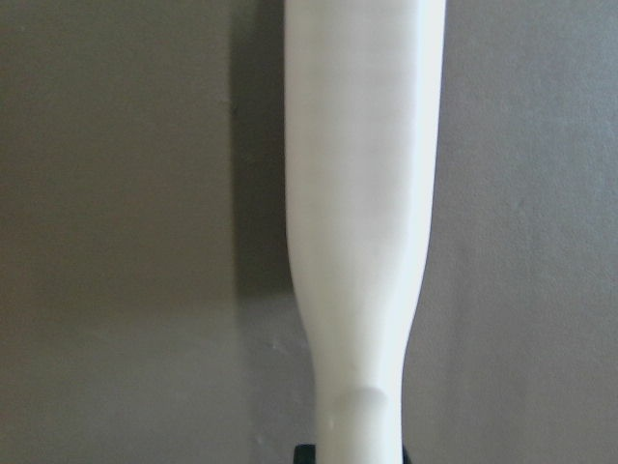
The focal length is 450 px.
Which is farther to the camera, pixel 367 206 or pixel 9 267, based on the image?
pixel 9 267

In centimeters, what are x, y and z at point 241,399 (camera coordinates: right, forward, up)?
(-2.8, 18.1, -6.9)

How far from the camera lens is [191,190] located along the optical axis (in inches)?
6.67

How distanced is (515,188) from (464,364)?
7.5 cm

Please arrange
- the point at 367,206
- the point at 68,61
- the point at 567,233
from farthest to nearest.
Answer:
the point at 567,233 > the point at 68,61 > the point at 367,206

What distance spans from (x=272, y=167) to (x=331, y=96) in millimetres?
57

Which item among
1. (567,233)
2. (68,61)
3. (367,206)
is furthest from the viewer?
(567,233)

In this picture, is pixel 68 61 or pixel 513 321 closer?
pixel 68 61

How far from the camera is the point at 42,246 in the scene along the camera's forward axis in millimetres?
168

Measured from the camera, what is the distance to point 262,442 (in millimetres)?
184

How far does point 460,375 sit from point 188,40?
0.558ft

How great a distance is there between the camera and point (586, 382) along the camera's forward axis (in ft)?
0.628

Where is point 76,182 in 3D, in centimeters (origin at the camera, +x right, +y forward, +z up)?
(-8.7, 16.6, 1.8)

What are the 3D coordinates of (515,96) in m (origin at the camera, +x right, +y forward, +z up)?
(0.080, 0.173, 0.052)

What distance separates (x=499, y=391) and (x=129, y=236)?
0.539 feet

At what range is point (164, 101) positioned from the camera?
0.165 metres

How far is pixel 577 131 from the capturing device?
177mm

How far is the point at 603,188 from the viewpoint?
7.11 inches

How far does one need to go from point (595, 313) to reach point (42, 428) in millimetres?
231

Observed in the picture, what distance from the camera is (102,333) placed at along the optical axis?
0.174m

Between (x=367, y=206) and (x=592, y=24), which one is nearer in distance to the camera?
(x=367, y=206)

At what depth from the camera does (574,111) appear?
176mm

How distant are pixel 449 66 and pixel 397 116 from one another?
6.9 cm
